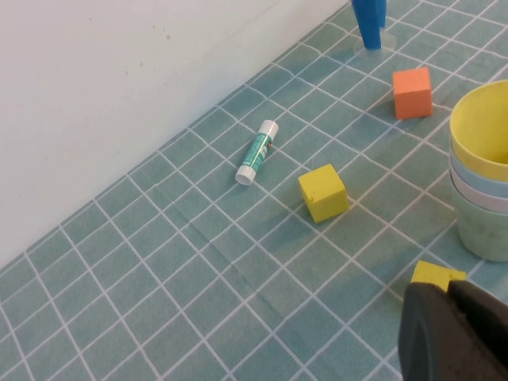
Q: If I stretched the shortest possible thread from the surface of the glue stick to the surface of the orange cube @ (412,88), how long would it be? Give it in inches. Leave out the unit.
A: 5.0
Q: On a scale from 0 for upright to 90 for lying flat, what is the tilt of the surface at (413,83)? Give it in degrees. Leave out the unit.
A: 87
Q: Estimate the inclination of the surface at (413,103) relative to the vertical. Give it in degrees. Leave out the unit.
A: 0
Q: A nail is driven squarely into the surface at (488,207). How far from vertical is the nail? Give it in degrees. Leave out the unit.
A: 90
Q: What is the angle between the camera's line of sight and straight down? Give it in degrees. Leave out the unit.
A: 43
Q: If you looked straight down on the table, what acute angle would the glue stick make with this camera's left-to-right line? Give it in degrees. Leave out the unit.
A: 65
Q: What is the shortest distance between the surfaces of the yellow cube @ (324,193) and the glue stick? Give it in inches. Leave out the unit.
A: 2.8
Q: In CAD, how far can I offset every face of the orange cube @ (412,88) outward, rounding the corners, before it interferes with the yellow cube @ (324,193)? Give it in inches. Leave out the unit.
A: 4.3
